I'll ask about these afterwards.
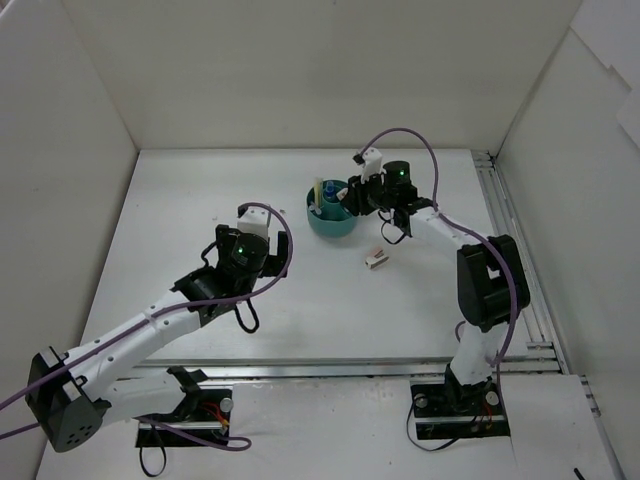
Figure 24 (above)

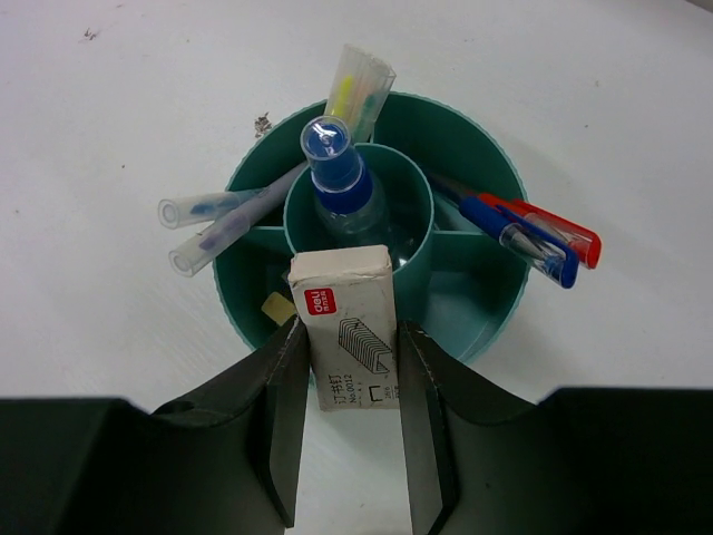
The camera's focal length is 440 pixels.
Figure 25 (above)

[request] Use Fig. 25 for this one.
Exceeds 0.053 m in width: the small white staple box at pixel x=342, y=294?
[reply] No
